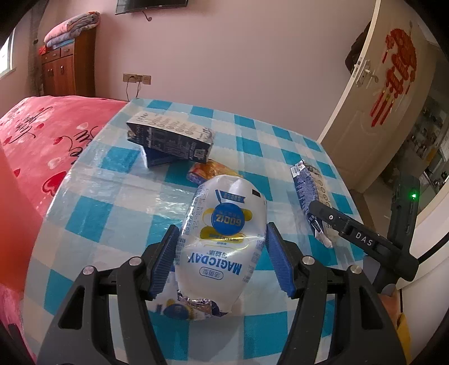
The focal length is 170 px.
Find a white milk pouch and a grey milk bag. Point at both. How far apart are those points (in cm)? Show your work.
White milk pouch: at (222, 244), depth ≈ 10.3 cm
Grey milk bag: at (308, 191), depth ≈ 23.1 cm
Gap across the image ≈ 13.0 cm
Depth gap = 23.1 − 10.3 = 12.8 cm
Total distance = √(gap across the image² + depth gap²) = √(13.0² + 12.8²) = 18.2 cm
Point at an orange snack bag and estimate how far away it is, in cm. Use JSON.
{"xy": [207, 171], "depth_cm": 25.2}
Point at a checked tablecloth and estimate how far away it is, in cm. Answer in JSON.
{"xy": [93, 216], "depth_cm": 16.7}
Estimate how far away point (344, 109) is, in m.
0.81
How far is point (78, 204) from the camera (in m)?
0.17
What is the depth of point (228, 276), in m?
0.09
